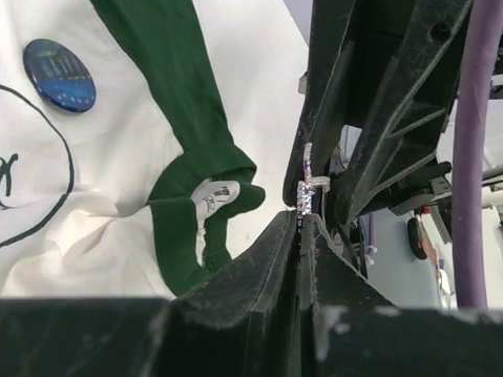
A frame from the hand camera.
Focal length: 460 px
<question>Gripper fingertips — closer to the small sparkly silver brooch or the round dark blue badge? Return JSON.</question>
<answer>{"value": "small sparkly silver brooch"}</answer>
